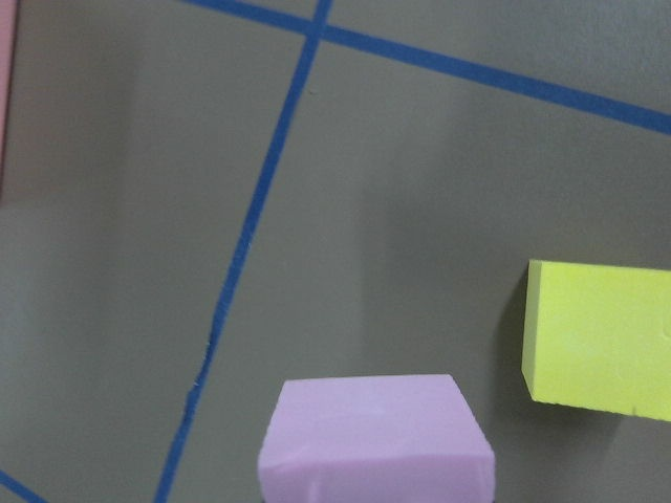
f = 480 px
[request] please estimate depth for pixel [191, 27]
Report lengths in millimetres. Answer in JSON.
[reply] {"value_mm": 335}
[request] Need depth of pixel [596, 462] from the camera. Report lengths in millimetres. Answer in JSON.
[reply] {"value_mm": 265}
[request] Which one is more distant from the lens: pixel [362, 347] or pixel [585, 363]? Answer in JSON.
[reply] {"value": "pixel [362, 347]"}
[request] From where this photo was taken, how far away is pixel [249, 159], in millimetres? Answer in JSON.
[reply] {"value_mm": 324}
[request] what depth is pixel [571, 320] at
Report lengths in millimetres. Answer in JSON.
[reply] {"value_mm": 213}
